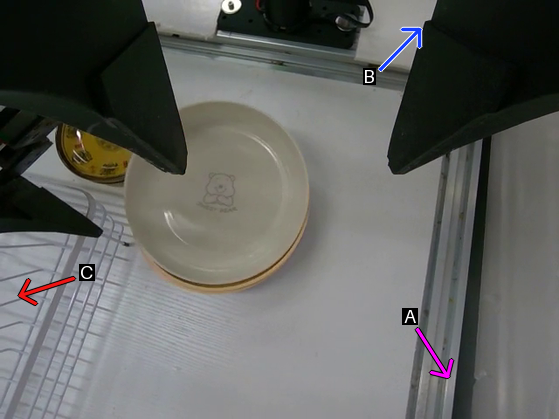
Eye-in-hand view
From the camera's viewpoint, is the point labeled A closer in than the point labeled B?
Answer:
yes
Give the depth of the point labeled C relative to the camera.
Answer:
about 0.409 m
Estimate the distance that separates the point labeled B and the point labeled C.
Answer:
about 0.628 m
